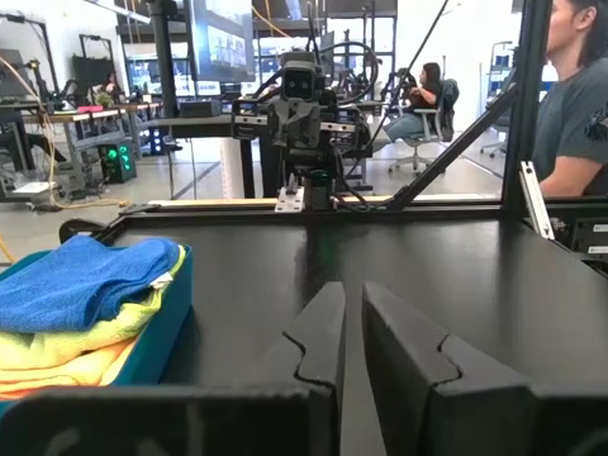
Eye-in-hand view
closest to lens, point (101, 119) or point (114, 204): point (114, 204)
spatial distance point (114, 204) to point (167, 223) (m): 3.44
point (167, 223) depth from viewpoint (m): 0.80
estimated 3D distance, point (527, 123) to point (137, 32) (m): 5.44
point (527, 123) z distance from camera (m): 0.70
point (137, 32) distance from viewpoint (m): 5.05
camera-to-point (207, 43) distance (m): 1.30
